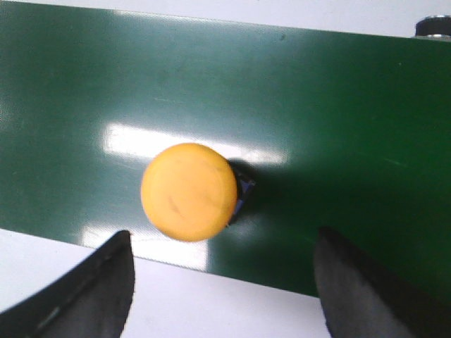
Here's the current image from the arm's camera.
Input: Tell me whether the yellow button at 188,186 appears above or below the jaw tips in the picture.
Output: Above
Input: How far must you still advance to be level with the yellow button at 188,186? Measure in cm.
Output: 1.7 cm
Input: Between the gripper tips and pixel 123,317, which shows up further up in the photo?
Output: The gripper tips
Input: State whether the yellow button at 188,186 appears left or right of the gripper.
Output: Left
